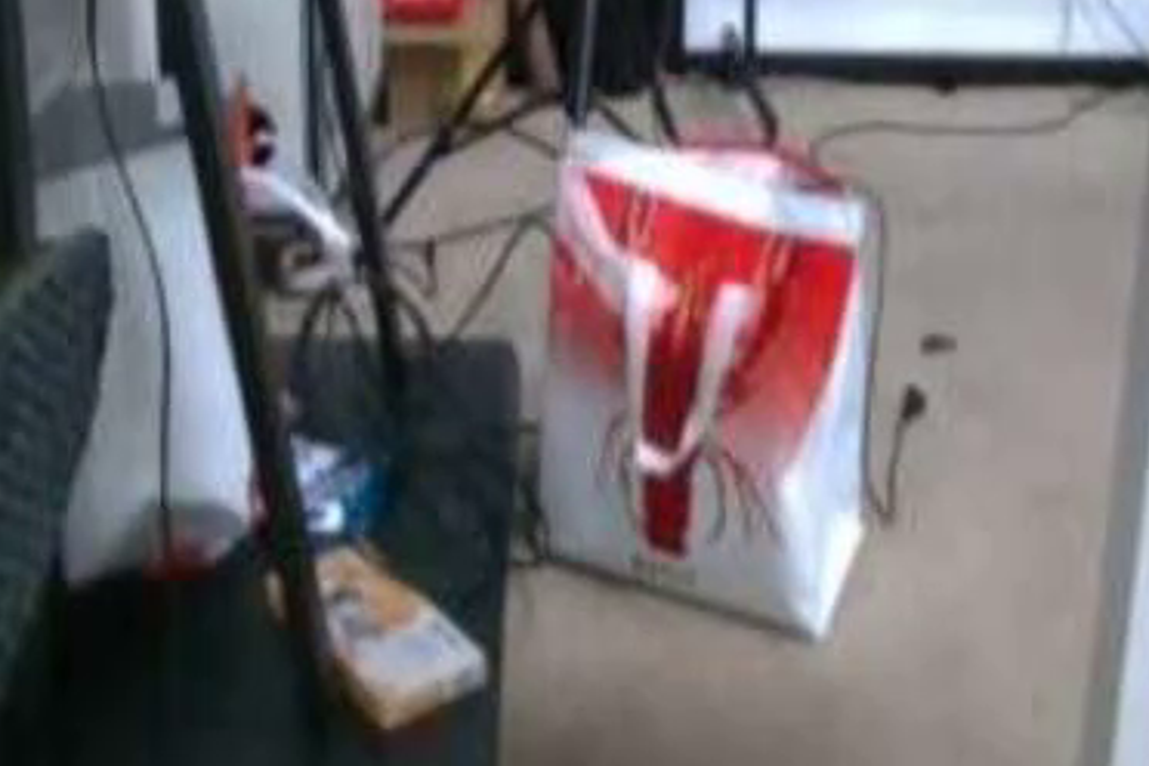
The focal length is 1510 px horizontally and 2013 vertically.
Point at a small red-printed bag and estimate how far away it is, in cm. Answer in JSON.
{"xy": [711, 375], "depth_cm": 135.1}
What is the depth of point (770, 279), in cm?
133.3
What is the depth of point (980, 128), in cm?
284.7
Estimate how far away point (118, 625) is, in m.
1.207
